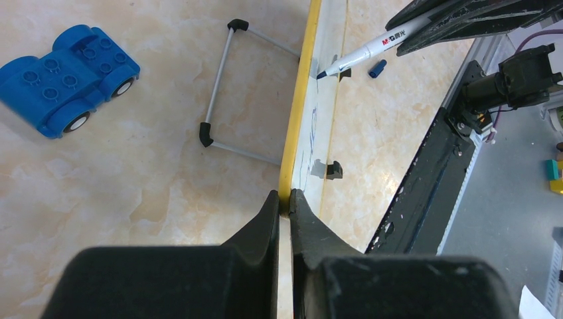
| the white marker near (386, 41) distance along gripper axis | 88 millimeters |
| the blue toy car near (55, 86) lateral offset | 173 millimeters left |
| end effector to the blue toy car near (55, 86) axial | 97 millimeters |
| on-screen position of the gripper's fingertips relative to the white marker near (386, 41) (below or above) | below |
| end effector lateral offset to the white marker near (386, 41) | 61 millimeters right |
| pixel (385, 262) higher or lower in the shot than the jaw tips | lower |
